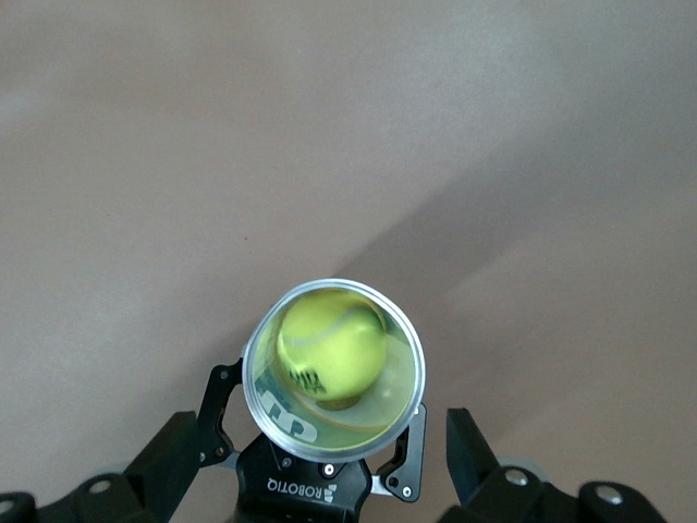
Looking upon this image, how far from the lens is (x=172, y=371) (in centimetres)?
38.3

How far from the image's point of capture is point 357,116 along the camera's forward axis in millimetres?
360

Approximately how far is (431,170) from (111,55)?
28.5cm

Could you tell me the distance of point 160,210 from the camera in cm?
36.4

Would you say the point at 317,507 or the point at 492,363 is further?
the point at 492,363

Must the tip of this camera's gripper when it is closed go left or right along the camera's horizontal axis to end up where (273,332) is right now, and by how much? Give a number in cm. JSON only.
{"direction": "left", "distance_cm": 2.2}

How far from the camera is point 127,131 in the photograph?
0.354m

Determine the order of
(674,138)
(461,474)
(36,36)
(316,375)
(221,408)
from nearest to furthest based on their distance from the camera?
(461,474), (316,375), (221,408), (36,36), (674,138)

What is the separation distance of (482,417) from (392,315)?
0.930 ft

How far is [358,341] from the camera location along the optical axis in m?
0.172

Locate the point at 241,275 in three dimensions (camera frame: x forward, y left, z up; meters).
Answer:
(0.375, 0.098, -0.011)

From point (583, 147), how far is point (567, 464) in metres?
0.304

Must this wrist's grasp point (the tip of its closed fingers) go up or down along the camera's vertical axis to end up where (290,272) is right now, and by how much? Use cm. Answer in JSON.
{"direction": "up", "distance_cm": 5.1}

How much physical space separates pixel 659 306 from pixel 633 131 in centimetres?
16.5

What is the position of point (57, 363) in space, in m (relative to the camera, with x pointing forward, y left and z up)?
(0.376, 0.265, -0.090)

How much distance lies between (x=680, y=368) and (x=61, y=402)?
583 millimetres

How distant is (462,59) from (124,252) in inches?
13.23

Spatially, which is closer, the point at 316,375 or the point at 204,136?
the point at 316,375

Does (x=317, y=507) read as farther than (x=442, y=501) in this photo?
No

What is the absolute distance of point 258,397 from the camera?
0.552ft

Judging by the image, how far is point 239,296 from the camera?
0.377 meters

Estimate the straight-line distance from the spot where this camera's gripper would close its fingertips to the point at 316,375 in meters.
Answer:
0.016

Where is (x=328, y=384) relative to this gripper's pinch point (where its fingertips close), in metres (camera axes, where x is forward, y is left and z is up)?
(0.007, -0.002, 0.011)

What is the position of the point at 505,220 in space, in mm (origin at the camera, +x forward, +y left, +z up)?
(377, -139, 38)

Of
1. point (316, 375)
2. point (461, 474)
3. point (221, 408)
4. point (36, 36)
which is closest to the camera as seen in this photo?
point (461, 474)

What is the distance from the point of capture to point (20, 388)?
377mm

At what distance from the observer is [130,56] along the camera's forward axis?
0.346m
